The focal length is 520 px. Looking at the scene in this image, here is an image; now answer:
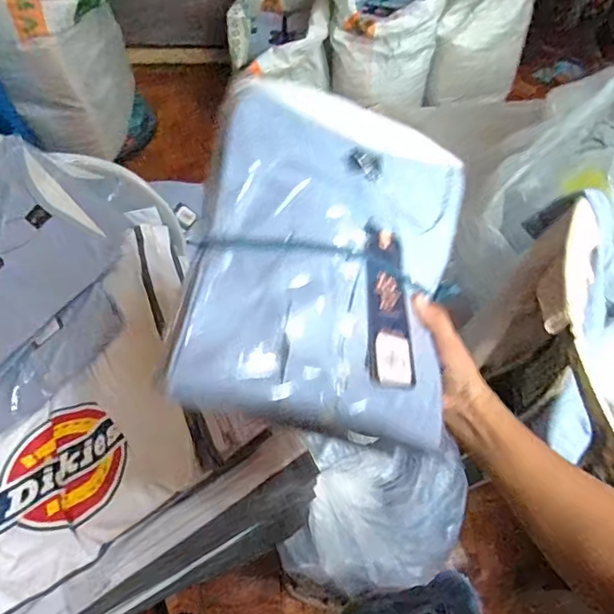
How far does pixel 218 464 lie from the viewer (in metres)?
0.544

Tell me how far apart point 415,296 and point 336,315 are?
0.093 m

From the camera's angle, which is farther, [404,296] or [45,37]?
[45,37]

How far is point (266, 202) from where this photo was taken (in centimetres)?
38.1

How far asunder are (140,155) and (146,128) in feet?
0.317

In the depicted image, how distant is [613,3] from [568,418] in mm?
1973

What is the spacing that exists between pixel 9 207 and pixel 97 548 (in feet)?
1.380

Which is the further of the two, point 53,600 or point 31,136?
point 31,136

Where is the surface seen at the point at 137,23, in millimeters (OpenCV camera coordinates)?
(-586, -983, 1793)

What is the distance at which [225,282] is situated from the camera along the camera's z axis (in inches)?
14.21

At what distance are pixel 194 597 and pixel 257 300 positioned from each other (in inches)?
40.48

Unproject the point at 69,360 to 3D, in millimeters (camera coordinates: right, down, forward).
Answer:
(-277, 63, 603)

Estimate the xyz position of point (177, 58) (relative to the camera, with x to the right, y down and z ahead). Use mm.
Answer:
(-474, -906, 1887)

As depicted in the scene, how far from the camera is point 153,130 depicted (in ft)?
6.041

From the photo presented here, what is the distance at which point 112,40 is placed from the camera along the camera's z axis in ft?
5.156

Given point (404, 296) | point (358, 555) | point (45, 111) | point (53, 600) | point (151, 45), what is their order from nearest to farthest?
point (404, 296), point (53, 600), point (358, 555), point (45, 111), point (151, 45)

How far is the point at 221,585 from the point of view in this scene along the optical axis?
3.765 feet

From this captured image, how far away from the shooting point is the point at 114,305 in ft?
1.992

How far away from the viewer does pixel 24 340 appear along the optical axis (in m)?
0.616

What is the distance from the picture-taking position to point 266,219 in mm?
379

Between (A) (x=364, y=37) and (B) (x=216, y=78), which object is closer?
(A) (x=364, y=37)

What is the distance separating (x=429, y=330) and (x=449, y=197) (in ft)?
0.413

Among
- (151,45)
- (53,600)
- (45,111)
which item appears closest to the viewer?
(53,600)
